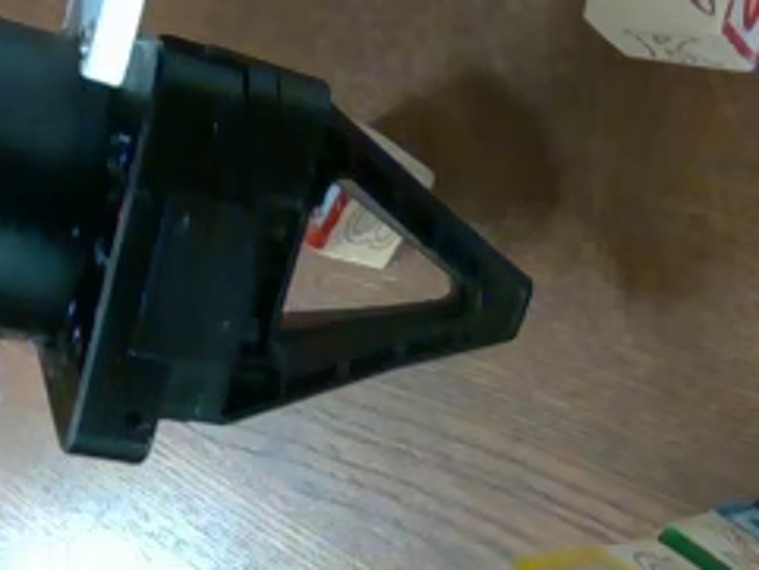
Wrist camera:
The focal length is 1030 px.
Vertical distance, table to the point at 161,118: 136 mm
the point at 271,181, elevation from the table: 117 mm
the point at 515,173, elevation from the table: 0 mm
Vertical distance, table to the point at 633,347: 0 mm
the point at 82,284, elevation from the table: 124 mm
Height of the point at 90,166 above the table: 126 mm
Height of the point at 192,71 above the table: 133 mm
